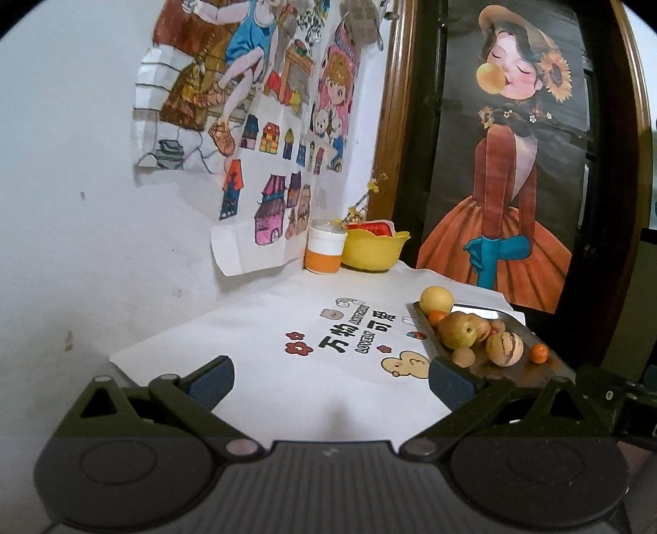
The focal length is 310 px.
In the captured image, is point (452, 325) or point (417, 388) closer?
point (417, 388)

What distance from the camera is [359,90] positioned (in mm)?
771

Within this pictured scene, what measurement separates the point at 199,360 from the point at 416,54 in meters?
1.08

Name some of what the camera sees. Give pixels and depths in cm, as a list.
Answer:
- white printed tablecloth (288, 362): 30.6 cm
- yellow lemon (436, 299): 47.9 cm
- metal tray (530, 372): 33.4 cm
- white-and-orange cup (325, 251): 64.8 cm
- green-yellow pear (457, 330): 36.6 cm
- striped melon (504, 348): 33.3 cm

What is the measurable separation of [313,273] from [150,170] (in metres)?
0.45

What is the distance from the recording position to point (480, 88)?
0.86 meters

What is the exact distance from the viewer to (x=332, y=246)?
647 mm

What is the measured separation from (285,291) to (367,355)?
0.720 feet

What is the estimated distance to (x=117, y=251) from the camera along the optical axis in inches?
9.06

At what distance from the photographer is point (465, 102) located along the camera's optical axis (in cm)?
89.5

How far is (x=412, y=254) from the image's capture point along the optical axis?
1.10 m

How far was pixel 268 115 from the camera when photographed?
0.39 m

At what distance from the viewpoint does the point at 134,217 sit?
24.1 centimetres

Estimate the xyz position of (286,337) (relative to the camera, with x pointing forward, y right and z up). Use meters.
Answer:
(0.358, -0.054, -0.064)

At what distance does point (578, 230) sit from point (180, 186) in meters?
1.24

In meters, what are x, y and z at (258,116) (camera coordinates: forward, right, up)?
(0.373, -0.103, 0.236)

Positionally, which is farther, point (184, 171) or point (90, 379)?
point (184, 171)

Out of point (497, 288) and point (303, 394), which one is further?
point (497, 288)
